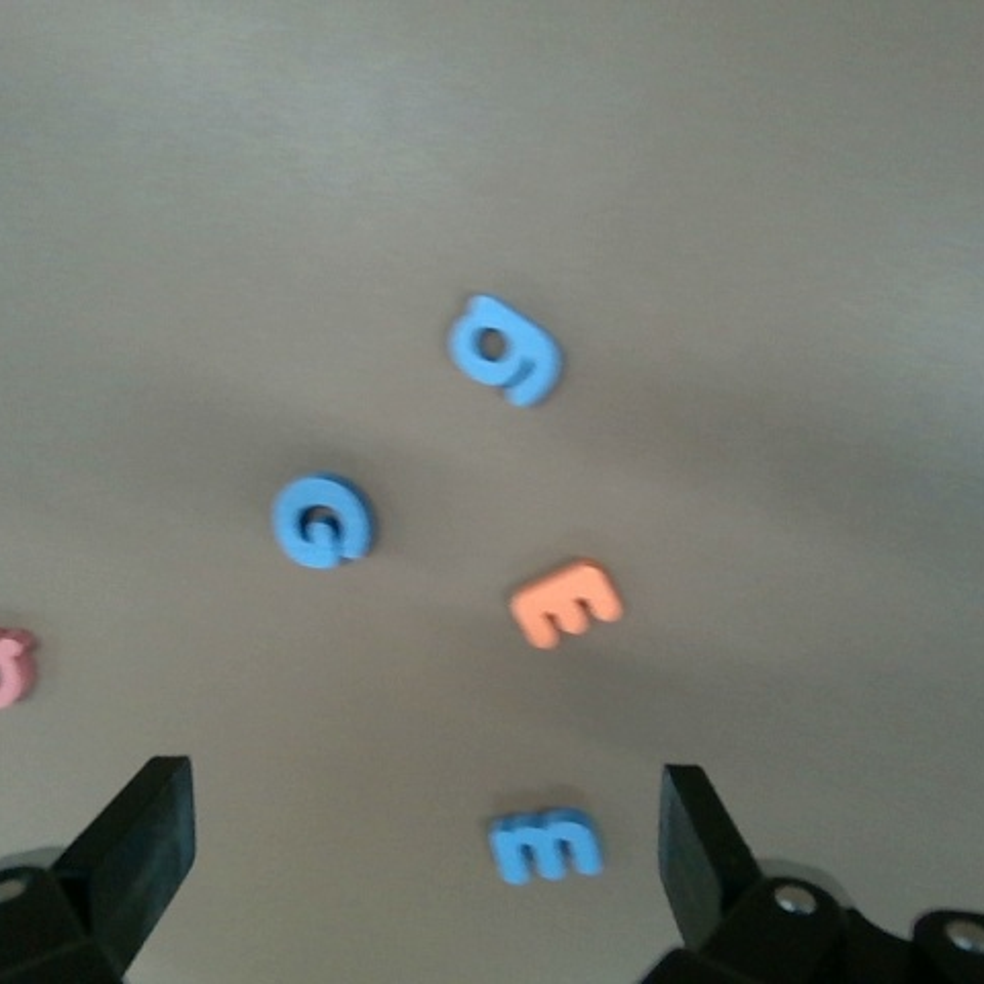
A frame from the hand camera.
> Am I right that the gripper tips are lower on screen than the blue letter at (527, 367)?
Yes.
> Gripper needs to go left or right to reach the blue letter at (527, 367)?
I'm going with right.
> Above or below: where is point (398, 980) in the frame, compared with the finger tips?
In the frame, point (398, 980) is below the finger tips.
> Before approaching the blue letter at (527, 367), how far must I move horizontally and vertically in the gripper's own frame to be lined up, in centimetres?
It's 2.5 cm to the right and 9.6 cm up.
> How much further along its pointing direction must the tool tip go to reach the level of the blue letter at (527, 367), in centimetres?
9.0 cm ahead.
